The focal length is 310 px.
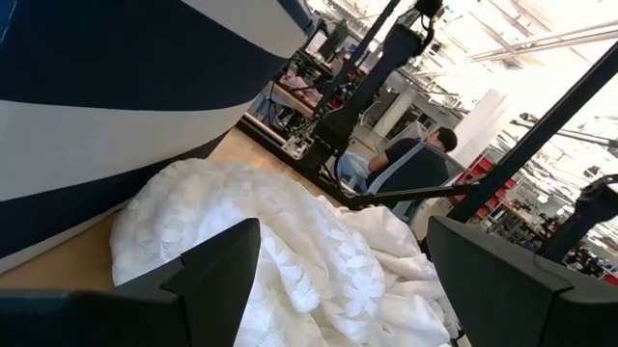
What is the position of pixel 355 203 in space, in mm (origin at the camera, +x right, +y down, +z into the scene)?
(115, 72, 813)

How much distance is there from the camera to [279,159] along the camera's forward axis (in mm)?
766

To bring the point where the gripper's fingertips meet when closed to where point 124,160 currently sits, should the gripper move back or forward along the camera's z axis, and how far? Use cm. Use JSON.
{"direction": "forward", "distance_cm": 9.3}

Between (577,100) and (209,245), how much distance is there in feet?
2.567

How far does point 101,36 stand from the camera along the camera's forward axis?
0.390ft

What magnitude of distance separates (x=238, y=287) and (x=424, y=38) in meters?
0.715

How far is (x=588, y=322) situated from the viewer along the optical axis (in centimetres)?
4.9

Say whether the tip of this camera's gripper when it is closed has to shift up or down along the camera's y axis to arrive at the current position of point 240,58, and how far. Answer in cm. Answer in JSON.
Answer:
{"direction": "up", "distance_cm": 9.9}

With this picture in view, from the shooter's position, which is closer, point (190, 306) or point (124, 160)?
point (190, 306)

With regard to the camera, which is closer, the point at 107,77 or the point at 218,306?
the point at 218,306

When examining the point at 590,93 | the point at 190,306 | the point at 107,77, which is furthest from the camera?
the point at 590,93

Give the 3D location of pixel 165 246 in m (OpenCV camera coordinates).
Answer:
(-0.099, 0.048, 0.211)

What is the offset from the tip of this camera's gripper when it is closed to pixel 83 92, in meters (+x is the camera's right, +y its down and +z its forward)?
(-0.108, -0.055, 0.023)

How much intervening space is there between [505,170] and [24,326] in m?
0.789

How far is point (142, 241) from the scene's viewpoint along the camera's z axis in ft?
0.714

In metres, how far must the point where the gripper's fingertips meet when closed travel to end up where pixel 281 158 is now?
0.667

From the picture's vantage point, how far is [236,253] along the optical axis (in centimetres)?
8.5

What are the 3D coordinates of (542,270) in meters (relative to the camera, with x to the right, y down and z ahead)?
(0.048, 0.020, 0.064)

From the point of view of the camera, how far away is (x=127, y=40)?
129 millimetres

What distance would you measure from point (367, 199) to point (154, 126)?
685 millimetres

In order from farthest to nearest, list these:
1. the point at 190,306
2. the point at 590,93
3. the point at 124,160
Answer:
the point at 590,93 > the point at 124,160 > the point at 190,306

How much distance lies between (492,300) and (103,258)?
286mm

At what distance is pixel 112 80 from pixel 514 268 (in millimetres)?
164

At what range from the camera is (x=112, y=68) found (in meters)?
0.135

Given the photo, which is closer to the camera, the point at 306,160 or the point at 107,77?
the point at 107,77

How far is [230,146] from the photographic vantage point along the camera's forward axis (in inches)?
25.23

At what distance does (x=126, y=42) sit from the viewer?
0.130m
